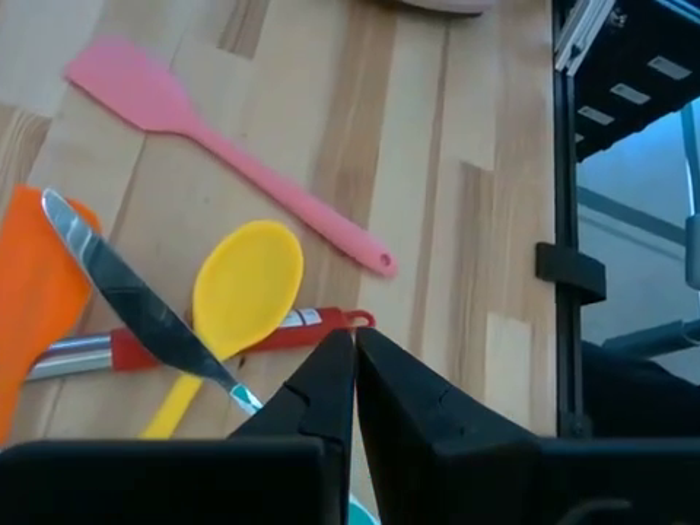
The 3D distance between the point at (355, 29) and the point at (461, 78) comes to 0.087 metres.
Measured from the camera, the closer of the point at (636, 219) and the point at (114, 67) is the point at (114, 67).
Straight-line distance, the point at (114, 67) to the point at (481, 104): 0.250 metres.
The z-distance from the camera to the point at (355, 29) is 0.328 metres.
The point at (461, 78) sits 0.357 metres from the camera.
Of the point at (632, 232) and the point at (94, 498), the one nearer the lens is the point at (94, 498).
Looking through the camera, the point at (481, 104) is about 0.357 metres away.
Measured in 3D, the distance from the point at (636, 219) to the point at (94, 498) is 1.964 metres.
